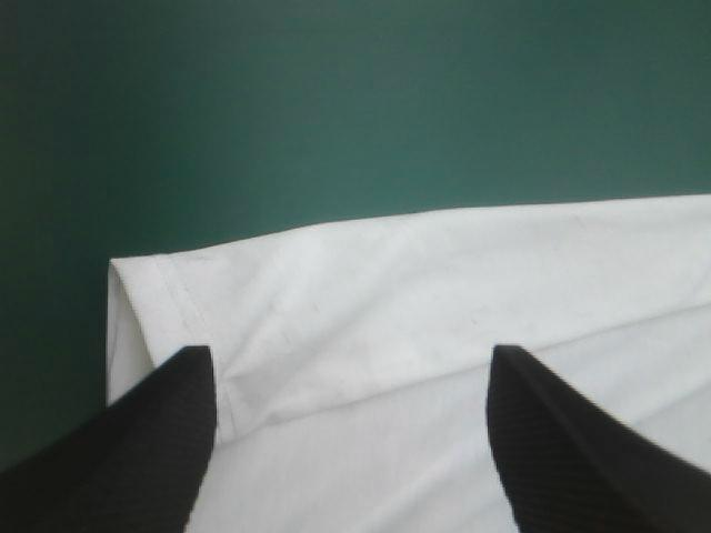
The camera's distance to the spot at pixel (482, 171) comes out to 27 cm.
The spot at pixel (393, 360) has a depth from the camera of 24 cm.
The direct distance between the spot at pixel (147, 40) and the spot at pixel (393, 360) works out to 18 cm.
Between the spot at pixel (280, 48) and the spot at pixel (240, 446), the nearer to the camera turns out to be the spot at pixel (240, 446).
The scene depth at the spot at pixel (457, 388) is 24 cm.
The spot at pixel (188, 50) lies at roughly 25 cm from the camera.
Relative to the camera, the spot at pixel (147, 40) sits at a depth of 25 cm.
